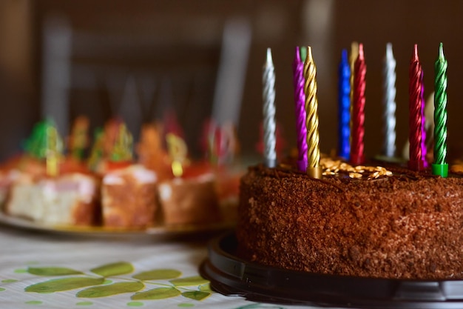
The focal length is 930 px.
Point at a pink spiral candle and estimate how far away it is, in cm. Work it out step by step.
Location: (300, 110)
Opposite edges: (297, 47), (303, 171)
Span in the image = sqrt((303 - 297)^2 + (171 - 47)^2) = 124 px
Physical span: about 6.8 cm
Distance = focal length * physical span / span in the image = 930 * 6.8 / 124 = 51.0 cm
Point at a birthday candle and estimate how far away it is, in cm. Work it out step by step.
Location: (441, 115)
Opposite edges: (439, 175), (441, 43)
Span in the image = sqrt((441 - 439)^2 + (175 - 43)^2) = 132 px
Physical span: about 6.7 cm
Distance = focal length * physical span / span in the image = 930 * 6.7 / 132 = 47.2 cm
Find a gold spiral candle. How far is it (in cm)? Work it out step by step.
Location: (311, 115)
Opposite edges: (308, 47), (314, 176)
Span in the image = sqrt((314 - 308)^2 + (176 - 47)^2) = 129 px
Physical span: about 6.7 cm
Distance = focal length * physical span / span in the image = 930 * 6.7 / 129 = 48.3 cm
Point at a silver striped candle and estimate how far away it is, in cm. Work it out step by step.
Location: (269, 112)
Opposite edges: (268, 48), (269, 167)
Span in the image = sqrt((269 - 268)^2 + (167 - 48)^2) = 119 px
Physical span: about 6.7 cm
Distance = focal length * physical span / span in the image = 930 * 6.7 / 119 = 52.4 cm
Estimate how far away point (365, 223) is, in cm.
46.5
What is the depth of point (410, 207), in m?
0.461
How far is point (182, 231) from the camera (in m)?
0.628
